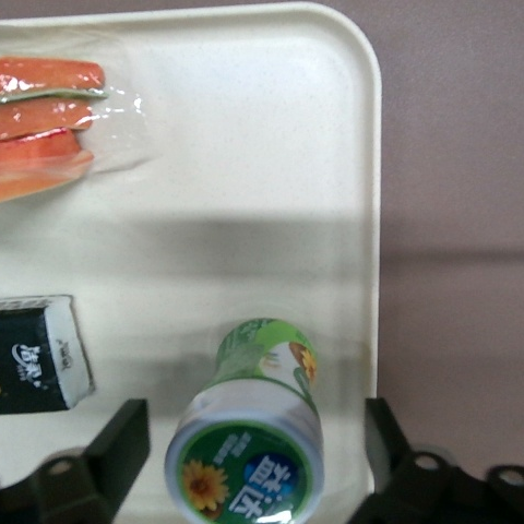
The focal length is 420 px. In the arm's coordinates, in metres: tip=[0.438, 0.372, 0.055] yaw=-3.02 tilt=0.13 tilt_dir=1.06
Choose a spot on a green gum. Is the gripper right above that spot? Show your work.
Green gum: pixel (249, 438)
Spot straight below the gripper: (260, 407)
Gap right in the image ≈ -0.001 m
Gap up in the image ≈ 0.002 m
Image right, in the arm's axes = (cos(yaw), sin(yaw)) = (cos(-3.02), sin(-3.02)) = (-0.993, -0.121)
Image up, in the arm's axes = (-sin(yaw), cos(yaw)) = (0.121, -0.993)
Move = gap right · image right + gap up · image up = -0.001 · (-0.993, -0.121) + 0.002 · (0.121, -0.993) = (0.001, -0.002) m
New position = tip + move = (0.438, 0.372) + (0.001, -0.002) = (0.439, 0.370) m
Distance to move = √(0.001² + (-0.002)²) = 0.002 m
Lined up (within 0.02 m)? 0.002 < 0.02, so yes
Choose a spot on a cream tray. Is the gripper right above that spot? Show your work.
Cream tray: pixel (261, 164)
Spot straight below the gripper: (260, 407)
Gap right in the image ≈ -0.004 m
Gap up in the image ≈ 0.087 m
Image right, in the arm's axes = (cos(yaw), sin(yaw)) = (cos(-3.02), sin(-3.02)) = (-0.993, -0.121)
Image up, in the arm's axes = (-sin(yaw), cos(yaw)) = (0.121, -0.993)
Move = gap right · image right + gap up · image up = -0.004 · (-0.993, -0.121) + 0.087 · (0.121, -0.993) = (0.014, -0.086) m
New position = tip + move = (0.438, 0.372) + (0.014, -0.086) = (0.452, 0.286) m
Distance to move = √(0.014² + (-0.086)²) = 0.087 m
Lined up (within 0.02 m)? 0.087 ≥ 0.02, so no
